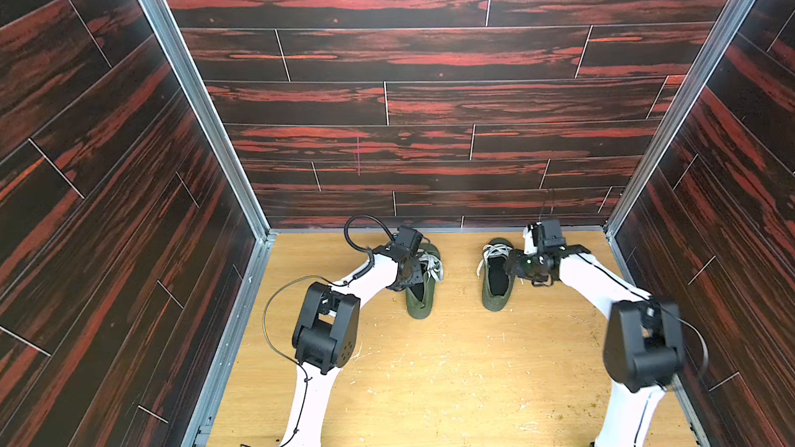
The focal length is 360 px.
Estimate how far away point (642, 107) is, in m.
0.93
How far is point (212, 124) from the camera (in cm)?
93.4
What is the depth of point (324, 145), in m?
1.00
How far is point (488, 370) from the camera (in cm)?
92.0
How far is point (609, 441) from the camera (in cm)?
63.2
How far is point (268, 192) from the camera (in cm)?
113.2
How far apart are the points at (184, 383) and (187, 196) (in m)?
0.45
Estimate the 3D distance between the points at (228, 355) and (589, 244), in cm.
112.8
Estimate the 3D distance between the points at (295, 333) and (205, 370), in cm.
51.4
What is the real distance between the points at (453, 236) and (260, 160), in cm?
62.4
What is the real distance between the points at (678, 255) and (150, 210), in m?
1.24
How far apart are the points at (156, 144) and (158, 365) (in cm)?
46.7
